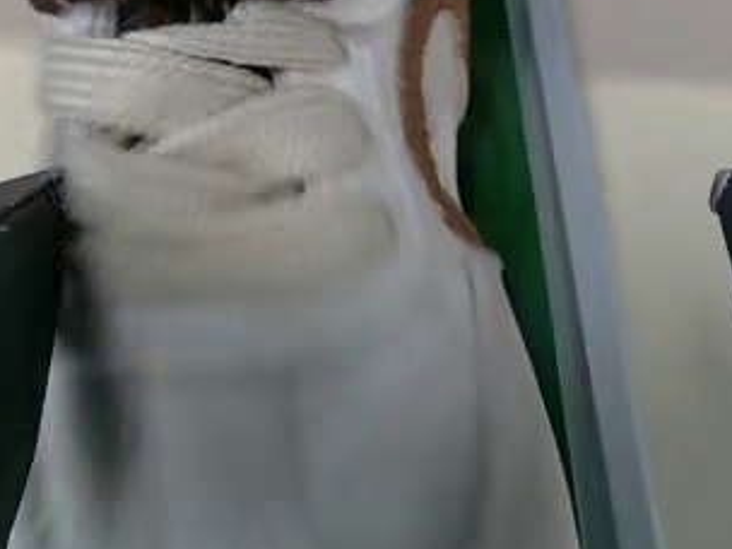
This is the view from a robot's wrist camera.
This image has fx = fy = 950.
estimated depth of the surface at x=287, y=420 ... 9.3 cm.
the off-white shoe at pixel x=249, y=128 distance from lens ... 9.8 cm.
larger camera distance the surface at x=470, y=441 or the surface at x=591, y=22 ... The surface at x=591, y=22.
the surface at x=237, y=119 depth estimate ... 9.8 cm.
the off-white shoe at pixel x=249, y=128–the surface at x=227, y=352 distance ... 2.3 cm.
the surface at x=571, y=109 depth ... 22.1 cm.
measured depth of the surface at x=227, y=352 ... 9.4 cm.
